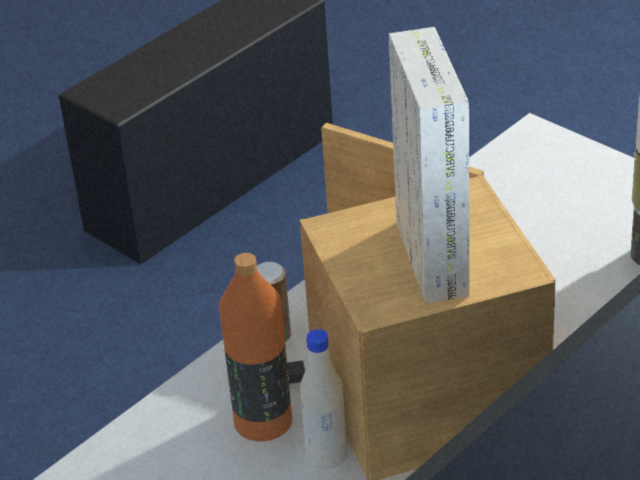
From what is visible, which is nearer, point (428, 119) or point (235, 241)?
point (428, 119)

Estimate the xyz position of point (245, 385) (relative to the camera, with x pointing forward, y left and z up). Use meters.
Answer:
(2.432, 0.107, -0.209)

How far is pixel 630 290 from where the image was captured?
1.933 metres

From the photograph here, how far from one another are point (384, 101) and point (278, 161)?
394 mm

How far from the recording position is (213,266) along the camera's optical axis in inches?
153.59

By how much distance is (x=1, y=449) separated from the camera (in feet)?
11.406

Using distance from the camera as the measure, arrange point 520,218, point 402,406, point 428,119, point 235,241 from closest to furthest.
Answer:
1. point 428,119
2. point 402,406
3. point 520,218
4. point 235,241

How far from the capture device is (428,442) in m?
2.412

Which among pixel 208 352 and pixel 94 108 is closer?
pixel 208 352

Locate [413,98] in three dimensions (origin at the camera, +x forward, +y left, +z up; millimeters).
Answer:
(2119, -117, 177)

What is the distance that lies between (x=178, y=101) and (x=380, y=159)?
50.27 inches

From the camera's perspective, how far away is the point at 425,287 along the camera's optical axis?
2264mm

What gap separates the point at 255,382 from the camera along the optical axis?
2.425 meters

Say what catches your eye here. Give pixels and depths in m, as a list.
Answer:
- box (431, 163): 2.139 m

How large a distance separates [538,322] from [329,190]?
49.7 centimetres

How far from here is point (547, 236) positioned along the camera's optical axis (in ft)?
9.304

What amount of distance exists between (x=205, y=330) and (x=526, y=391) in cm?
197.2

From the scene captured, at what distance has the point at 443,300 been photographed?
2.284m
